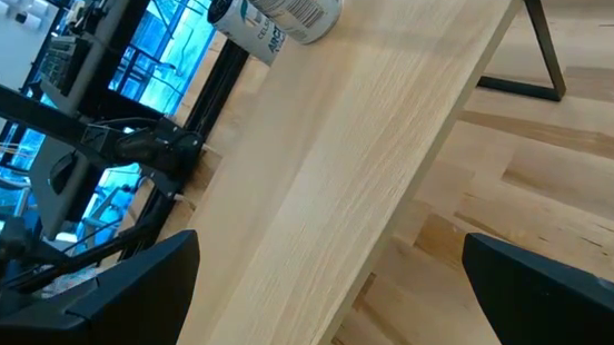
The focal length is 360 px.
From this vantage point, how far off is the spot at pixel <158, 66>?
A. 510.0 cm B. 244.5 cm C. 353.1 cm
C
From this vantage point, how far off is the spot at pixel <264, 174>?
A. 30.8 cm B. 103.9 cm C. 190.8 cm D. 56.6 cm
A
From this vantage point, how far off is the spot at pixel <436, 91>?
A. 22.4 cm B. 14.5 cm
A
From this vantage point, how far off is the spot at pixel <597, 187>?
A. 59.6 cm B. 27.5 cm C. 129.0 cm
B
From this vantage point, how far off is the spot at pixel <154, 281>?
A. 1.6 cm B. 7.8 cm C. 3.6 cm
B
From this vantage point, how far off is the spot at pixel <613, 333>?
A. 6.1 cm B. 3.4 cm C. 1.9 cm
A
